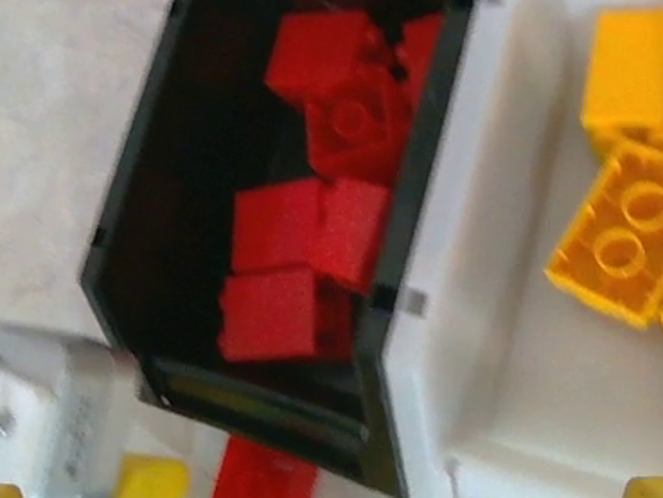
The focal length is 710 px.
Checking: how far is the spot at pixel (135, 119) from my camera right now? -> Its depth is about 0.253m.
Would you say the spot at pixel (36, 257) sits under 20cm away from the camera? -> no
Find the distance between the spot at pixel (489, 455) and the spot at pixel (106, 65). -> Somewhere around 0.301m.
